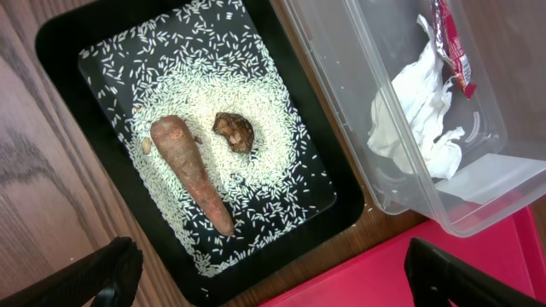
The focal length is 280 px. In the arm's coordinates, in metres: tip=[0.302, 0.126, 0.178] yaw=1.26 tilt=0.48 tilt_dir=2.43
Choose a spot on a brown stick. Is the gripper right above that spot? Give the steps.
Brown stick: pixel (192, 170)
Spot straight below the gripper: (235, 183)
Gap right in the image ≈ -0.039 m
Gap up in the image ≈ 0.016 m
Image right, in the arm's axes = (cos(yaw), sin(yaw)) = (cos(1.26), sin(1.26)) = (0.306, 0.952)
Image up, in the arm's axes = (-sin(yaw), cos(yaw)) = (-0.952, 0.306)
Move = gap right · image right + gap up · image up = -0.039 · (0.306, 0.952) + 0.016 · (-0.952, 0.306) = (-0.027, -0.032) m
Goal = tip + move = (0.302, 0.126) + (-0.027, -0.032) = (0.275, 0.094) m
Length of the move = √((-0.027)² + (-0.032)²) = 0.042 m
Lined up (within 0.02 m)? 0.042 ≥ 0.02, so no
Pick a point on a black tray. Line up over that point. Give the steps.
Black tray: pixel (59, 51)
Spot straight below the gripper: (235, 183)
Gap right in the image ≈ -0.147 m
Gap up in the image ≈ 0.115 m
Image right, in the arm's axes = (cos(yaw), sin(yaw)) = (cos(1.26), sin(1.26)) = (0.306, 0.952)
Image up, in the arm's axes = (-sin(yaw), cos(yaw)) = (-0.952, 0.306)
Move = gap right · image right + gap up · image up = -0.147 · (0.306, 0.952) + 0.115 · (-0.952, 0.306) = (-0.154, -0.105) m
Goal = tip + move = (0.302, 0.126) + (-0.154, -0.105) = (0.148, 0.021) m
Length of the move = √((-0.154)² + (-0.105)²) = 0.186 m
Lined up to begin with (within 0.02 m)? 0.186 ≥ 0.02, so no
